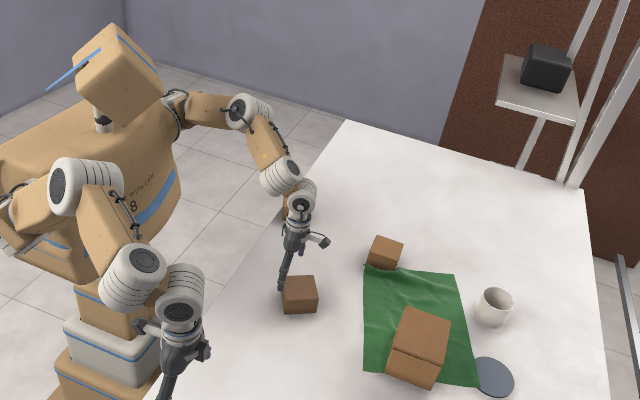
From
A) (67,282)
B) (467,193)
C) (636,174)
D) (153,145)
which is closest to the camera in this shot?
(153,145)

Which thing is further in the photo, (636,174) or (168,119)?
(636,174)

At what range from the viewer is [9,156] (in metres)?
1.020

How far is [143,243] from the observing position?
70.4cm

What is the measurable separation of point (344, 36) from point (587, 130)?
6.001 feet

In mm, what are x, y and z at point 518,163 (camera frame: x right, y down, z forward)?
(996, -183, 2529)

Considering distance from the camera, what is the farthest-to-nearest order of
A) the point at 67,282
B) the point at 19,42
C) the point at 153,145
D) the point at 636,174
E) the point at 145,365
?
1. the point at 19,42
2. the point at 636,174
3. the point at 67,282
4. the point at 145,365
5. the point at 153,145

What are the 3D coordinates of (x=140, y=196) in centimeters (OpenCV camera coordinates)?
(-43.2, -0.8, 121.5)

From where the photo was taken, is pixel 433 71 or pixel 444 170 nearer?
pixel 444 170

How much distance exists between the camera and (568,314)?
4.936 ft

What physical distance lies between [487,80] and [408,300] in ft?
5.722

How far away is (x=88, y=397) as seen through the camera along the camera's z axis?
1.577 m

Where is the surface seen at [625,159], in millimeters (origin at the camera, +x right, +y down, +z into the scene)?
(1659, -220, 2738)

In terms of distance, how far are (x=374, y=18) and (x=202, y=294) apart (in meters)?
3.269

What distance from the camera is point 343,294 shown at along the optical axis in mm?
1443

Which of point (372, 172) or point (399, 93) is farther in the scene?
point (399, 93)

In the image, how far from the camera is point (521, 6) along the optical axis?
2.510 m

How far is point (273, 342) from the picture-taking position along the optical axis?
4.202 ft

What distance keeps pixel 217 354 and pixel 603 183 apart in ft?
8.219

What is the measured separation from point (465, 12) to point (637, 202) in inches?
62.98

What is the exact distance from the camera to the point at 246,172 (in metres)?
3.316

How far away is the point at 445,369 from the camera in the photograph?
4.223 ft

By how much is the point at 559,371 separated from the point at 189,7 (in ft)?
12.377
